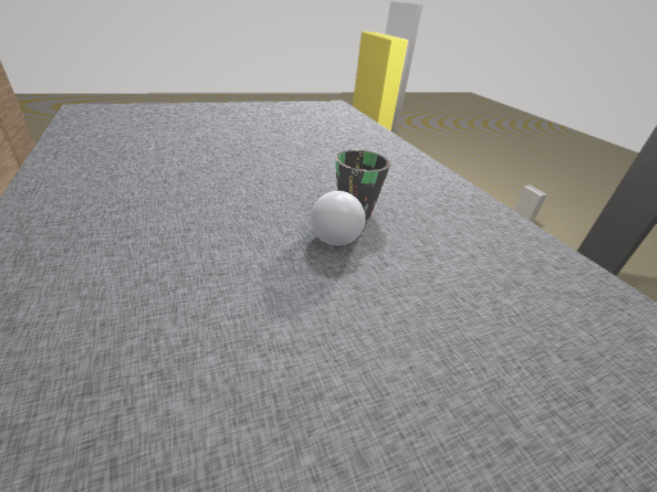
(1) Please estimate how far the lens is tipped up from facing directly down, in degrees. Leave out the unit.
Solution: 54
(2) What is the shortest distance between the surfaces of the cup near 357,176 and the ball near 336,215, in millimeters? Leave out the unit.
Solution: 15
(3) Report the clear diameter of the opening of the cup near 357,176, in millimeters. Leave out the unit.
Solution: 55
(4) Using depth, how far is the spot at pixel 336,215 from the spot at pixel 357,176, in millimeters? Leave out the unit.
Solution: 63
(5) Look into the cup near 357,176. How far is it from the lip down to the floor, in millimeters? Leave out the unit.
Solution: 66
